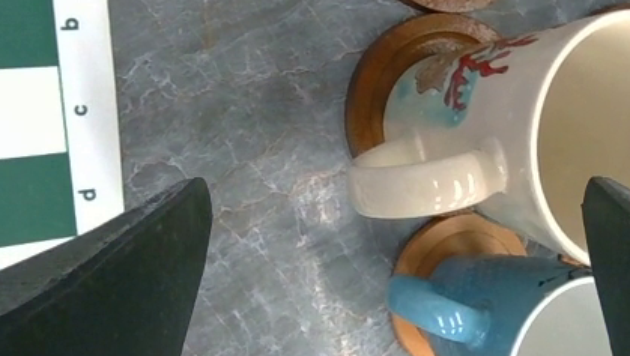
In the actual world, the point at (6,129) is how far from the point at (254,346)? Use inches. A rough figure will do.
6 in
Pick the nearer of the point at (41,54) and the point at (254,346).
the point at (41,54)
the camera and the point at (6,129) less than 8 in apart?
no
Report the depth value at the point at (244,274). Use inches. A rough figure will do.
13 in
